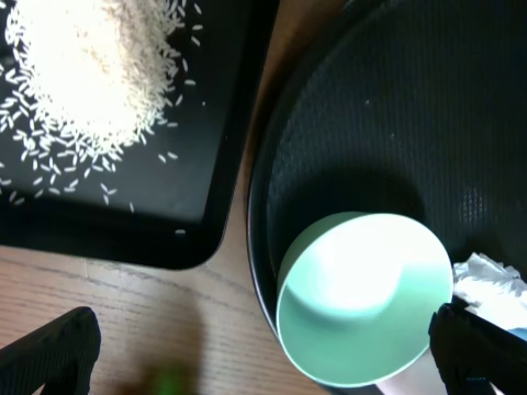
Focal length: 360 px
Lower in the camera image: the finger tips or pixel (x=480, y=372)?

In the camera image, pixel (x=480, y=372) appears lower than the finger tips.

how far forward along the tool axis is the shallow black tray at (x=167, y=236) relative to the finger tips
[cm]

The shallow black tray at (x=167, y=236): 13.0 cm.

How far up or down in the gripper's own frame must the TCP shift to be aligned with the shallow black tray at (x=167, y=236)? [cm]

It's 5.5 cm down.

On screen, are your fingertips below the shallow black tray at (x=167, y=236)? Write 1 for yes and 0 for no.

1.

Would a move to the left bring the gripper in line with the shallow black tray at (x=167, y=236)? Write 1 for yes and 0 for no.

1

